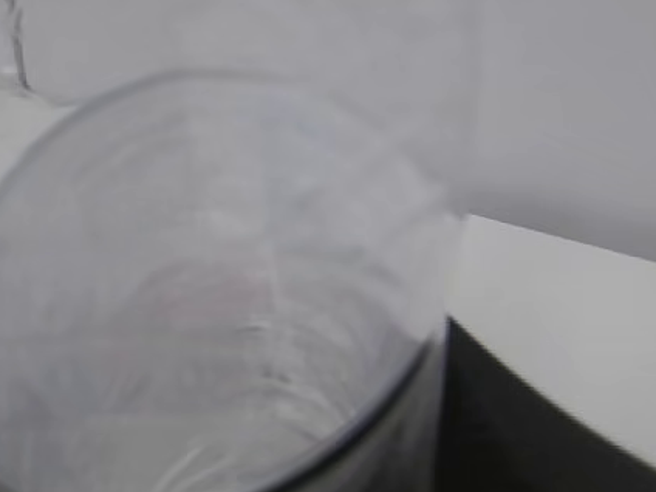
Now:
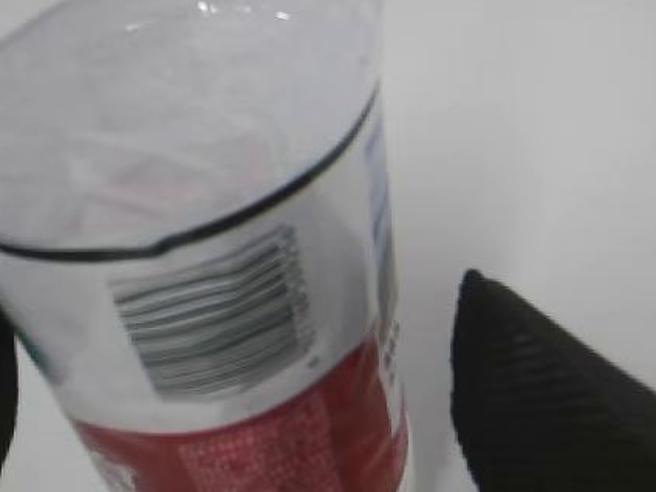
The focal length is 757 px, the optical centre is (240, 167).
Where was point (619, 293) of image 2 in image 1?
out of view
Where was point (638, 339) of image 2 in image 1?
out of view
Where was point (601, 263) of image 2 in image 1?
out of view
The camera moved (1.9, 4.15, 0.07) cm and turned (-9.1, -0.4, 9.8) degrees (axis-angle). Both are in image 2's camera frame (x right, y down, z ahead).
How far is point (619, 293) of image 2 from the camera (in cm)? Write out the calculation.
Match in image 1: out of view, so can't triangulate
Depth: about 21.2 cm
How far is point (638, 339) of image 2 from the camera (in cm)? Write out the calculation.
Match in image 1: out of view, so can't triangulate
Depth: about 20.0 cm
